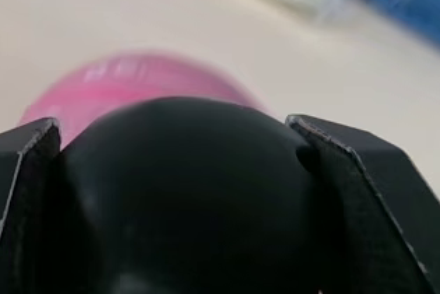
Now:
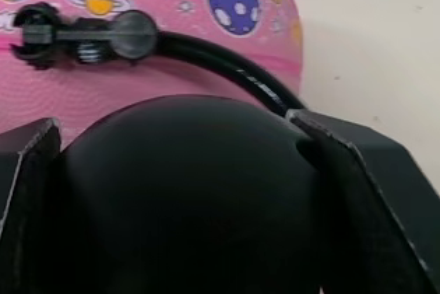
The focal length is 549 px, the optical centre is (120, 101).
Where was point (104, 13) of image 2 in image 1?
hidden
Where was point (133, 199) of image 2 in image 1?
on the gripper
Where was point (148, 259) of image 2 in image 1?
on the gripper
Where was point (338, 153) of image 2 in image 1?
on the gripper
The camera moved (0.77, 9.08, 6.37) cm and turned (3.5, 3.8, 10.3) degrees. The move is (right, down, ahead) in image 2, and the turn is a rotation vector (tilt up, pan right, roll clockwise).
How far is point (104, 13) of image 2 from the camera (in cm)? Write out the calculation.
In image 1: hidden, so can't triangulate
Estimated depth ≈ 18.1 cm
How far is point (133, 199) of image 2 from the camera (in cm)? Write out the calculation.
In image 1: it moves with the camera, so can't triangulate
Estimated depth ≈ 7.4 cm
